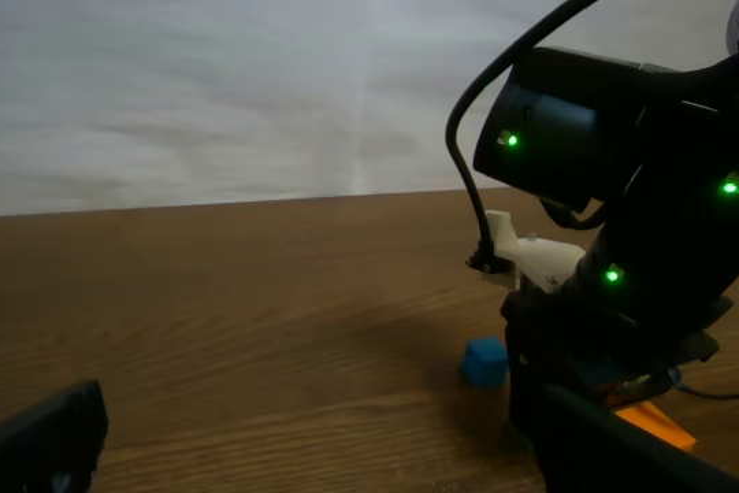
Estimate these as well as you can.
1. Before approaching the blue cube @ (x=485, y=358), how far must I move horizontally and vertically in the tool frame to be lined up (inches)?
The gripper should go 4.8 inches to the right and 6.2 inches down.
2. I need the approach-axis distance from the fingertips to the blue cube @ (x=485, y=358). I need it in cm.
20.8 centimetres ahead.
